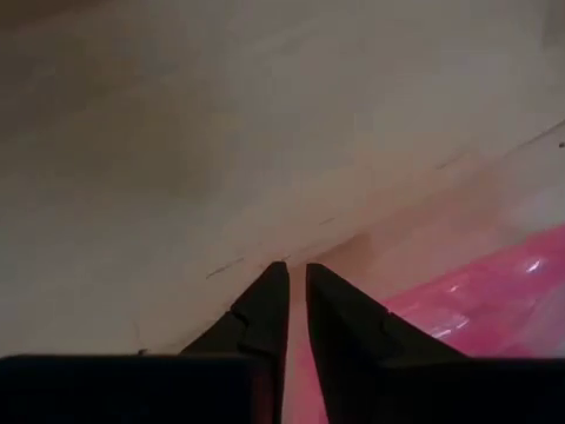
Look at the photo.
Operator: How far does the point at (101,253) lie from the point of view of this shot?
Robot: 5 in from the camera.
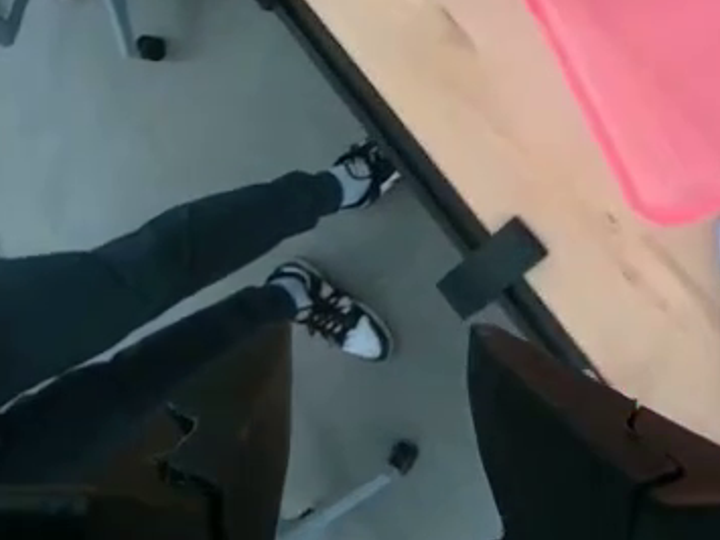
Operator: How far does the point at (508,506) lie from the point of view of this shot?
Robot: 4 in from the camera.
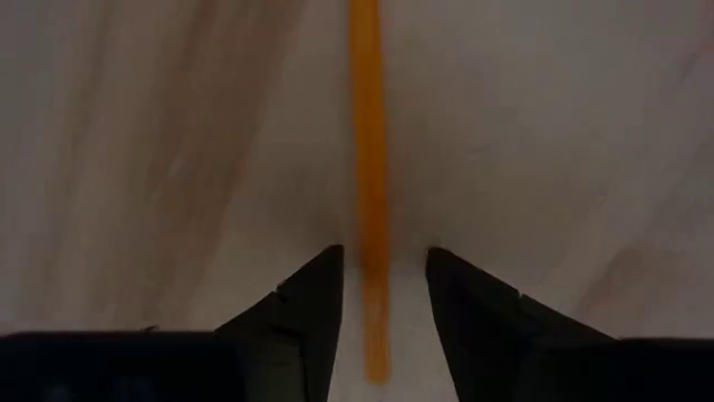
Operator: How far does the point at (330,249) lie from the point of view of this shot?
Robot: 4 in from the camera.
